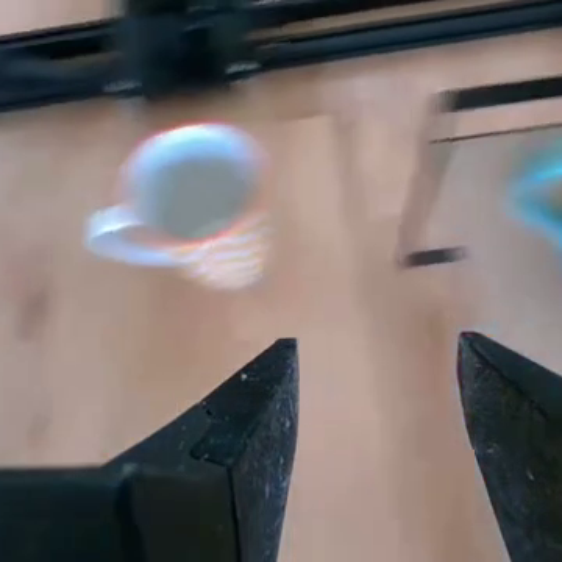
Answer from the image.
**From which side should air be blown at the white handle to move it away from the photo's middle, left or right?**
Right

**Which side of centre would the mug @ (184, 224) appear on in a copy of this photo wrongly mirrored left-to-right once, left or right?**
Right

